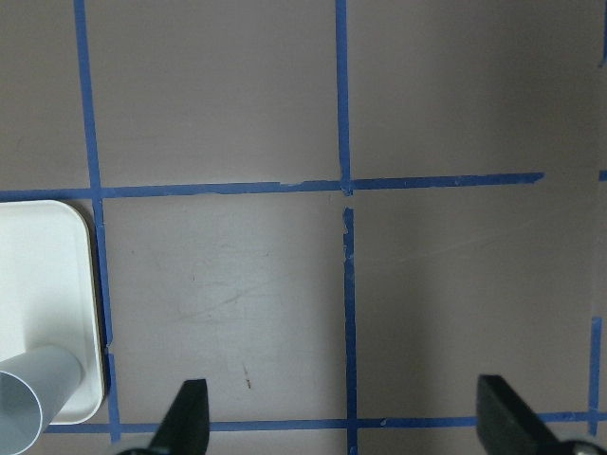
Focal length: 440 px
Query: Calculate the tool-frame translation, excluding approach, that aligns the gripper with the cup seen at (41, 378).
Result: 24.1 centimeters left / 9.5 centimeters down
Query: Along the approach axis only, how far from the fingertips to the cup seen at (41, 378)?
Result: 20.4 centimeters
